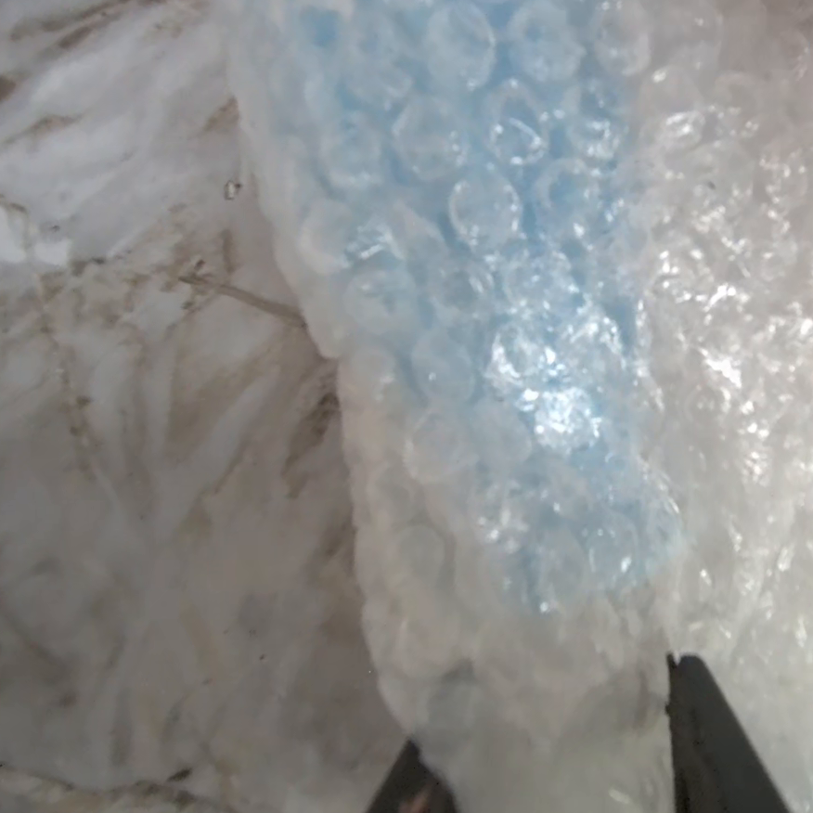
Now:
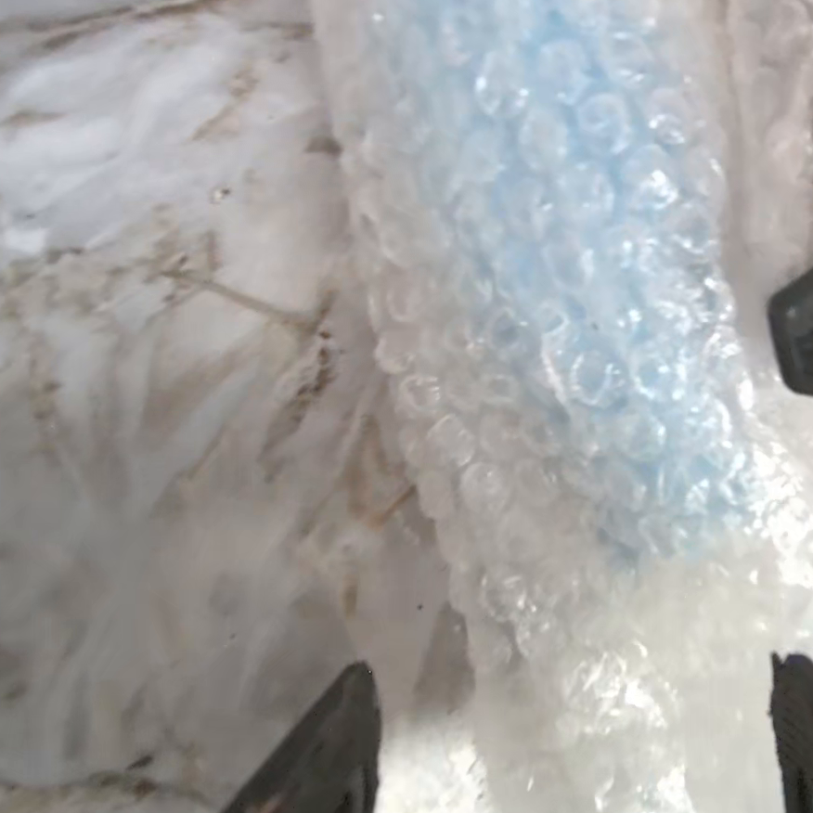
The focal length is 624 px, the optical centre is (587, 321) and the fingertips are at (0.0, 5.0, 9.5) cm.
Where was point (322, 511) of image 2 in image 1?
[347, 531]
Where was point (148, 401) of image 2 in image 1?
[172, 414]
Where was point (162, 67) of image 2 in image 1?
[171, 54]
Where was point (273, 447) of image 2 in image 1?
[295, 461]
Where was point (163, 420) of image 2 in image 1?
[187, 434]
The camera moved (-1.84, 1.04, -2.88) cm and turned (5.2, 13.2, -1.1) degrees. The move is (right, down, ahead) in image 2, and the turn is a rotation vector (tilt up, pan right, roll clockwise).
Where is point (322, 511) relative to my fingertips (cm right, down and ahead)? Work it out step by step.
Match in image 1: (347, 531)
Lens distortion: small
With the camera's turn undone = (347, 531) rotated by (-5.2, -13.2, 1.1) degrees = (143, 623)
Parallax in x = 143 - 322 = -179 px
Pixels from centre = 143 - 587 = -444 px
Depth = (focal length × move right - pixels from centre × move ahead) / parallax = (624 × (-1.84) - (-444) × (-2.88)) / (-179) = (-1148.16 - 1278.72) / (-179) = -2426.88 / (-179) = 13.6 cm
Right of the camera ≈ -5.8 cm
Down from the camera ≈ 3.9 cm
Offset = (right, down, depth) - fingertips = (-5.8, 3.9, 13.6) - (0.0, 5.0, 9.5) = (-5.8, -1.1, 4.1) cm
Is that point where the fingertips would close? no
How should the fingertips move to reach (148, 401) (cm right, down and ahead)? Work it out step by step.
Match in image 1: (172, 414)
Lens distortion: small
With the camera's turn undone = (172, 414) rotated by (-5.2, -13.2, 1.1) degrees = (-93, 489)
Parallax in x = -93 - 148 = -241 px
Pixels from centre = -93 - 587 = -680 px
Depth = (focal length × move right - pixels from centre × move ahead) / parallax = (624 × (-1.84) - (-680) × (-2.88)) / (-241) = (-1148.16 - 1958.4) / (-241) = -3106.56 / (-241) = 12.9 cm
Right of the camera ≈ -9.1 cm
Down from the camera ≈ 1.5 cm
Offset = (right, down, depth) - fingertips = (-9.1, 1.5, 12.9) - (0.0, 5.0, 9.5) = (-9.1, -3.5, 3.4) cm
Is that point where the fingertips would close? no
